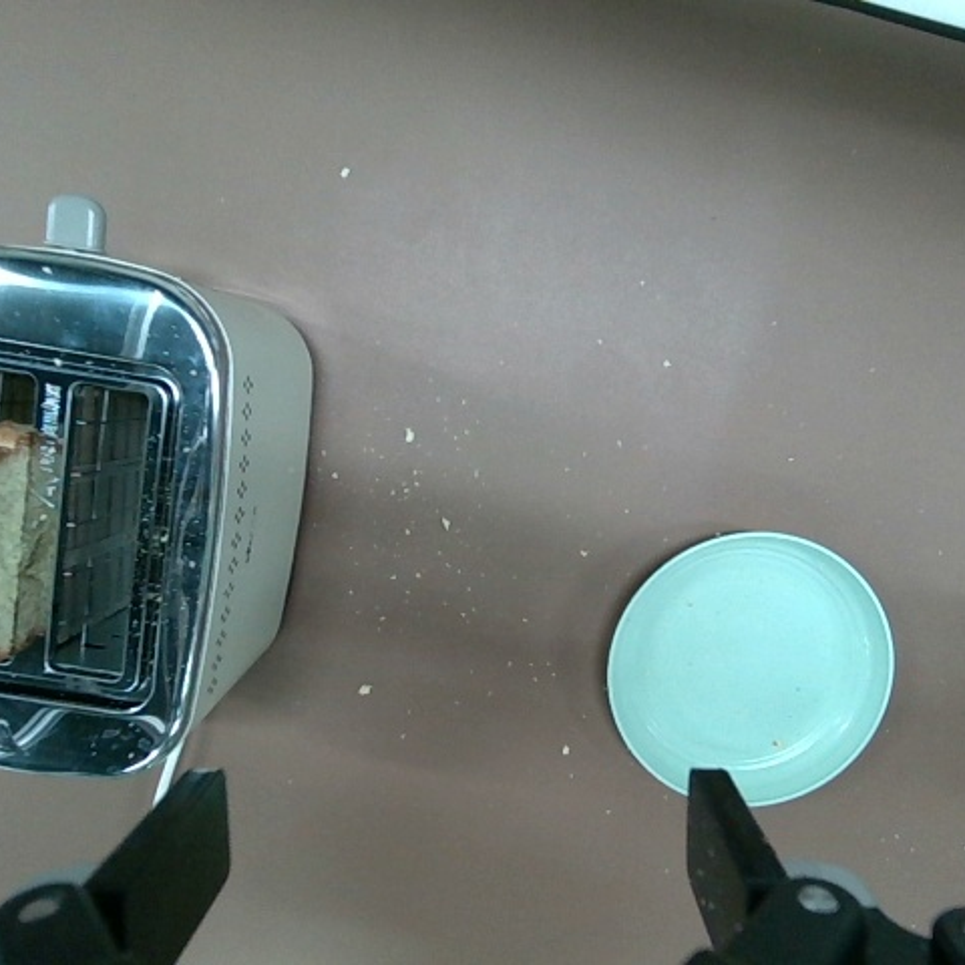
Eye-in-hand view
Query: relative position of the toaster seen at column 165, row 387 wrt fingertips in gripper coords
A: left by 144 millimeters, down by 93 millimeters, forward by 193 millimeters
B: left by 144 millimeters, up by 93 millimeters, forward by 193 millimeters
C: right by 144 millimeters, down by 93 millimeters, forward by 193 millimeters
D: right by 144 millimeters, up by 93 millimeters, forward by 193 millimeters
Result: B
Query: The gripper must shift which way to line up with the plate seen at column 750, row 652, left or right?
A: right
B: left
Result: A
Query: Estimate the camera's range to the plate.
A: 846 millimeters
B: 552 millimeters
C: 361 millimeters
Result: B
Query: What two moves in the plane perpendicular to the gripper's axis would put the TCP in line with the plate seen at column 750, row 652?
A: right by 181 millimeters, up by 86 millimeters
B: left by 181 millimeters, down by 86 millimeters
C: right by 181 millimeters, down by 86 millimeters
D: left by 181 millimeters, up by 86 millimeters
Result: C
